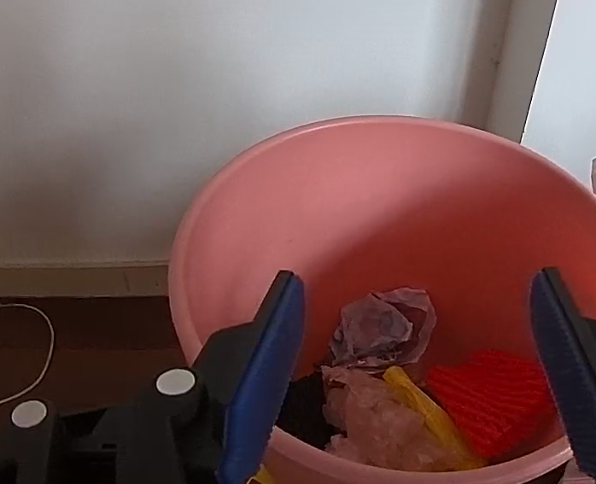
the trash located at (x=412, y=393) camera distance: 0.318 meters.
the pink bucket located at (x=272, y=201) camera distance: 0.307 meters.
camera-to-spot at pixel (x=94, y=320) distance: 0.829 meters.
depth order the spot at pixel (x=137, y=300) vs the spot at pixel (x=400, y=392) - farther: The spot at pixel (x=137, y=300).
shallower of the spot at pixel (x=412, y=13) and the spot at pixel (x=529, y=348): The spot at pixel (x=529, y=348).
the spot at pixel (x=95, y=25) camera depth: 0.561 meters.
